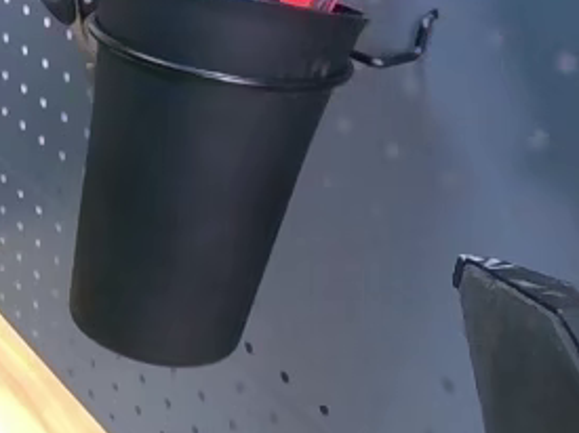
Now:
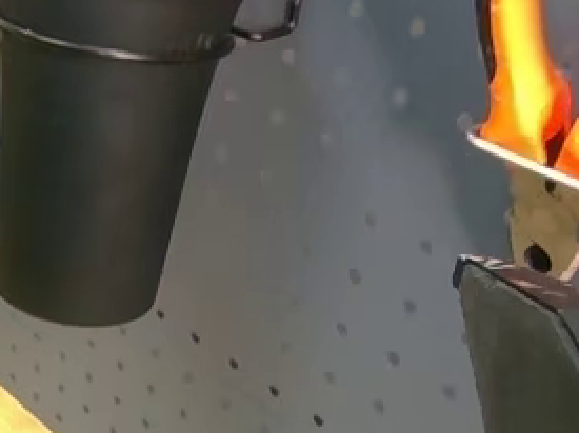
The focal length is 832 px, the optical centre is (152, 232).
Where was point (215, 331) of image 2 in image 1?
[307, 373]
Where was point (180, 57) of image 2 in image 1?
[290, 84]
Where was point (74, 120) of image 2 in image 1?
[171, 146]
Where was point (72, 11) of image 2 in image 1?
[178, 27]
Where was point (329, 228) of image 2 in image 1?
[444, 277]
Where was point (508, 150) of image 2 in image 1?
out of view
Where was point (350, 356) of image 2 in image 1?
[457, 420]
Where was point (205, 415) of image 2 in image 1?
out of view
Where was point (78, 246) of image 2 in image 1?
[166, 282]
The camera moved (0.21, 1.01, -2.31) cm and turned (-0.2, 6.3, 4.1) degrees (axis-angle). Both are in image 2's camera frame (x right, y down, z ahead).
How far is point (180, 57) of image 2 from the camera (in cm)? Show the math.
Match in image 1: (290, 84)
Lens distortion: small
With the camera's turn undone = (290, 84) rotated by (0.2, -6.3, -4.1) degrees = (187, 77)
Shift in y = 77 - 57 = 20 px
Pixels from centre = 77 - 232 = -155 px
Depth = (focal length · move down - pixels from centre · move ahead) / shift = (832 · 1.01 - (-155) · (-2.31)) / 20 = (840.32 - 358.05) / 20 = 482.27 / 20 = 24.1 cm
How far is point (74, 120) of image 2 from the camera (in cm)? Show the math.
Match in image 1: (171, 146)
Lens distortion: small
With the camera's turn undone = (171, 146) rotated by (0.2, -6.3, -4.1) degrees = (73, 145)
Shift in y = 145 - 120 = 25 px
Pixels from centre = 145 - 232 = -87 px
Depth = (focal length · move down - pixels from centre · move ahead) / shift = (832 · 1.01 - (-87) · (-2.31)) / 25 = (840.32 - 200.97) / 25 = 639.35 / 25 = 25.6 cm
